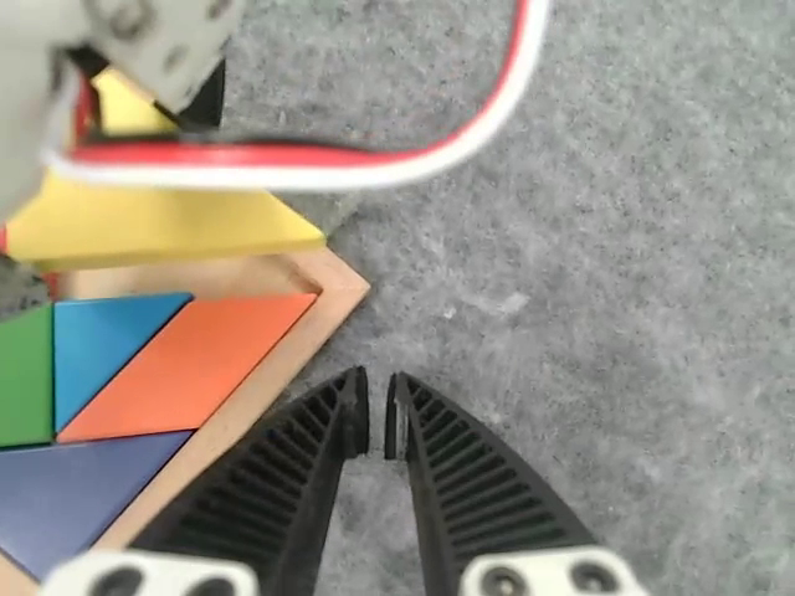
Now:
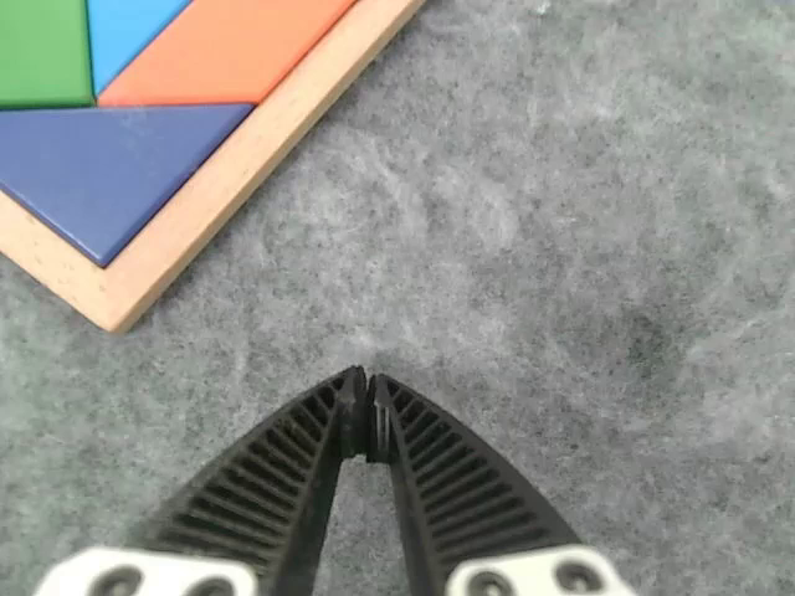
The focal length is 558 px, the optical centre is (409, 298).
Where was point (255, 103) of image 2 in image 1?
[194, 429]
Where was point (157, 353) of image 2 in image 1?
out of view
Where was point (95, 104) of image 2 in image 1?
[53, 443]
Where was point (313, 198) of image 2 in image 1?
hidden
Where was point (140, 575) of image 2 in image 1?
on the gripper
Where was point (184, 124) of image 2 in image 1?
[129, 455]
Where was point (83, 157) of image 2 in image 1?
[41, 491]
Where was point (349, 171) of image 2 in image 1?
hidden
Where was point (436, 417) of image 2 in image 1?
on the gripper
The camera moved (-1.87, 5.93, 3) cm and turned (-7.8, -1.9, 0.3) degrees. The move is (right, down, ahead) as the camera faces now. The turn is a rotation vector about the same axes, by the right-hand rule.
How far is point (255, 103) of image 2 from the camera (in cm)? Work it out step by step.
Same point in image 1: (194, 429)
Lens distortion: small
With the camera's turn undone = (194, 429) rotated by (7.8, 1.9, -0.3) degrees = (220, 351)
Parallax in y = 351 - 103 = 248 px
Pixels from centre = 351 - 298 = 53 px
Depth = (focal length × move down - pixels from centre × move ahead) / parallax = (558 × 5.93 - 53 × 3) / 248 = (3308.94 - 159) / 248 = 3149.94 / 248 = 12.7 cm
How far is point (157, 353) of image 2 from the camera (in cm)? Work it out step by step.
Same point in image 1: out of view, so can't triangulate
Depth by eye ≈ 12.9 cm
